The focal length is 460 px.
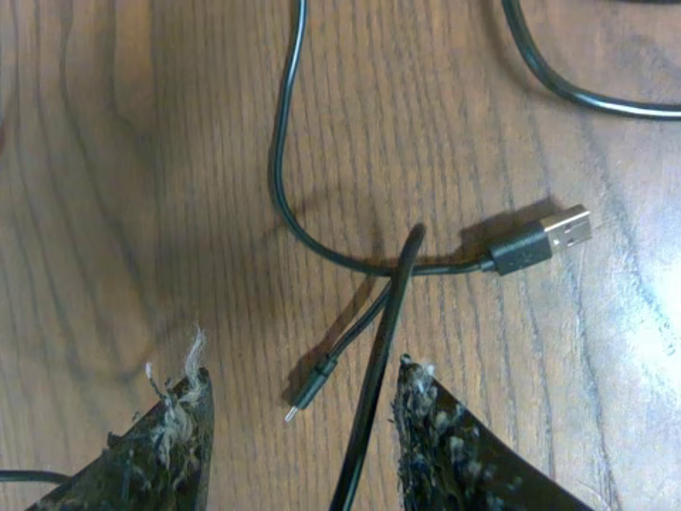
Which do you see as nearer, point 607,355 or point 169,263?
point 607,355

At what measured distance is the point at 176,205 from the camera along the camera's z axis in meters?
0.18

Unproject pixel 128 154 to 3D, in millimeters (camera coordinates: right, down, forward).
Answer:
(-87, -42, 181)

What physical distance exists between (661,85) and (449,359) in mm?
103

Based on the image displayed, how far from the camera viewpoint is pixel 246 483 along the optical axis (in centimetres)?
18.0

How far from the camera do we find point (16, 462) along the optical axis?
0.21 meters

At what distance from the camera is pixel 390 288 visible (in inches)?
6.36

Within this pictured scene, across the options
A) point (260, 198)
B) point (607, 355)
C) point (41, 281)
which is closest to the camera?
point (607, 355)

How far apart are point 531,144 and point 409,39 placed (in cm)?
5.2

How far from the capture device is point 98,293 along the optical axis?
0.19 meters

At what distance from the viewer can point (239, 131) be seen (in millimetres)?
170

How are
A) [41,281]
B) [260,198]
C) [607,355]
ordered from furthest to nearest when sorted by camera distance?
[41,281] > [260,198] > [607,355]

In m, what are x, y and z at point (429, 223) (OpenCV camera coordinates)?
(0.029, -0.011, 0.158)

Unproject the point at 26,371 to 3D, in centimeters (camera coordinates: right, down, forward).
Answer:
(-14.7, 5.4, 20.1)

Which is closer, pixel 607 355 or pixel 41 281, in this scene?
pixel 607 355

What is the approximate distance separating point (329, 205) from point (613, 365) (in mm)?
103

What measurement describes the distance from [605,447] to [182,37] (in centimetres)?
20.5

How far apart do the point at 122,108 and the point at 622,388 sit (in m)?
0.20

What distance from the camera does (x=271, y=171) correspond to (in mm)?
168

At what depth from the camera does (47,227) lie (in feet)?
0.63

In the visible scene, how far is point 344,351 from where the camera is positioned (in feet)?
0.55

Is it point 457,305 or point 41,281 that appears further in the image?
point 41,281

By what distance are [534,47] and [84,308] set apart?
0.20 metres
